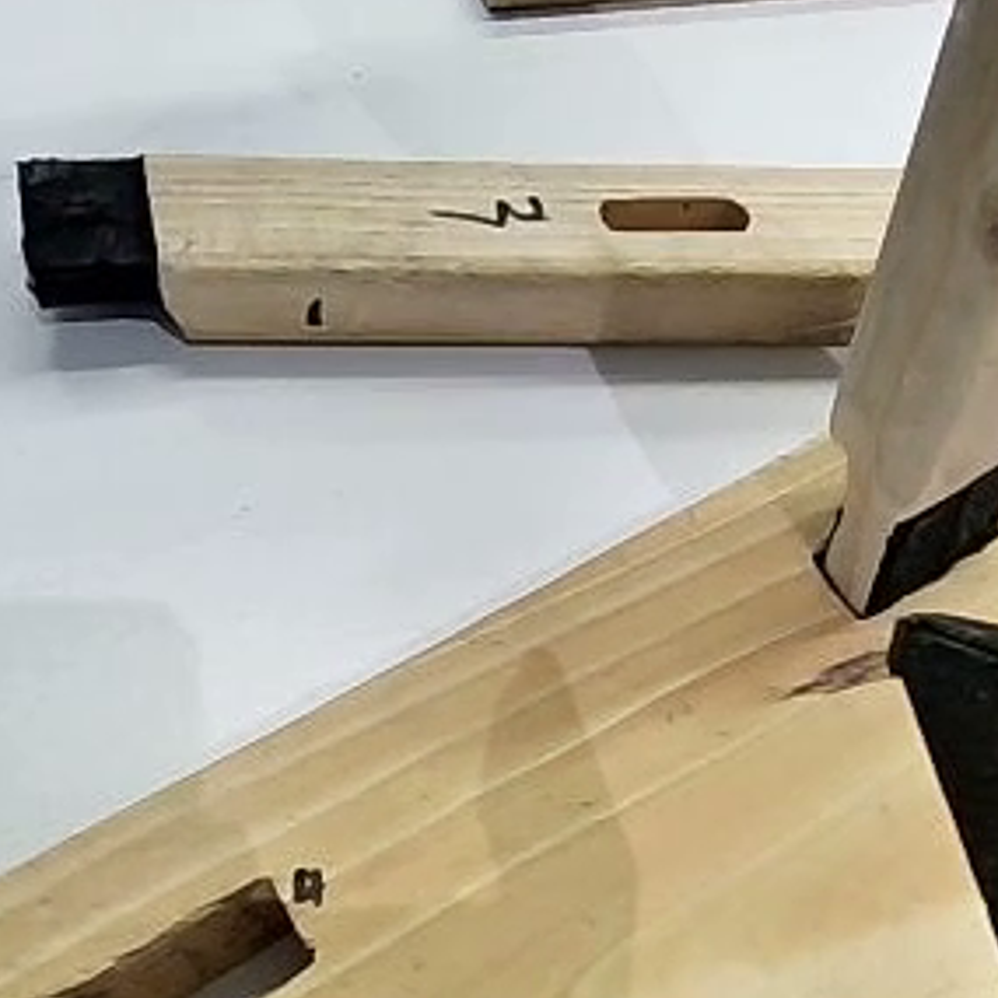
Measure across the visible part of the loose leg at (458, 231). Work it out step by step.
True size ≈ 3.5 cm
Endpoints: (457, 343), (460, 164)
Size in the image = √((460 − 457)² + (343 − 164)²) = 179 px
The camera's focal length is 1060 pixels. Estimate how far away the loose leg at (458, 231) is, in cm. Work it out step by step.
Depth = focal length × true size / size in the image = 1060 × 3.5 / 179 = 20.7 cm
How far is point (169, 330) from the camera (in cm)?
21.4
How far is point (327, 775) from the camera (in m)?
0.156
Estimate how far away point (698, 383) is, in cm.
21.6
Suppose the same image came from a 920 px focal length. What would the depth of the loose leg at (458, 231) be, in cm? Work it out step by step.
Depth = focal length × true size / size in the image = 920 × 3.5 / 179 = 18.0 cm
